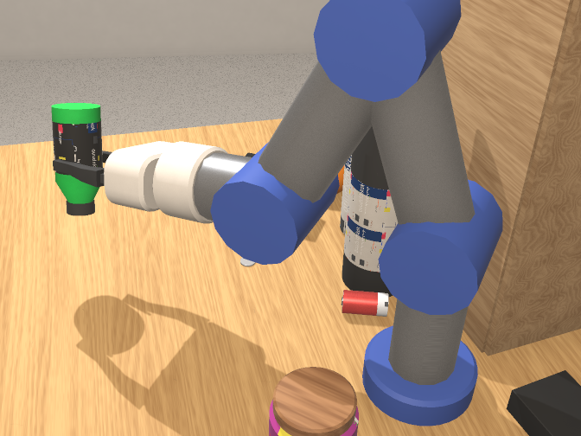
The surface at 381,334 lies at a distance from the battery at 365,303 of about 6.3 centimetres.
The distance from the camera to the surface at 392,385 is 69.1 centimetres.
Measured from the camera, the battery at 365,303 is 80.3 centimetres away.
The estimated depth of the surface at 381,334 from the camera is 74.6 centimetres.
The camera is separated from the surface at 59,215 by 95.8 centimetres.
